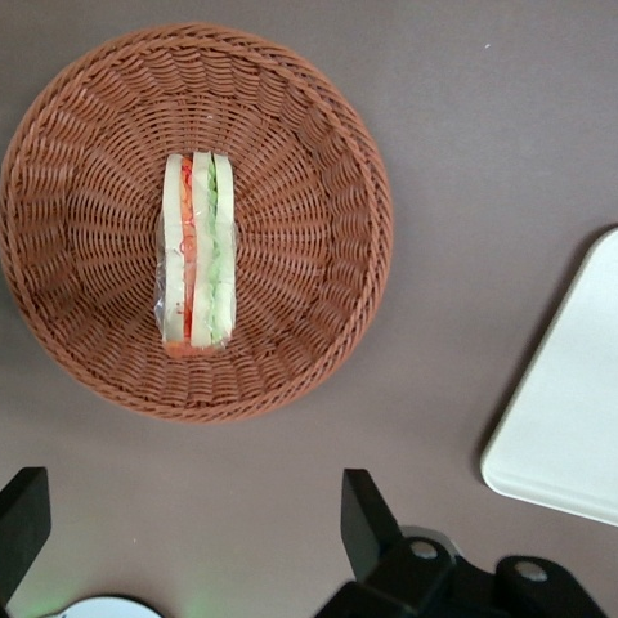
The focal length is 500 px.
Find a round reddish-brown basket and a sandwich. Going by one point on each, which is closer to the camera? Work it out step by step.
Round reddish-brown basket: at (67, 195), depth ≈ 40.3 cm
Sandwich: at (197, 251), depth ≈ 33.2 cm
Compare the depths: 33.2 < 40.3
Closer: sandwich
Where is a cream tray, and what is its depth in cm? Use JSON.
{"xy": [594, 385], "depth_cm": 44.0}
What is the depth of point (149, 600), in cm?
55.2
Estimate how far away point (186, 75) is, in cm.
35.4
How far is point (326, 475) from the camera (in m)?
0.49
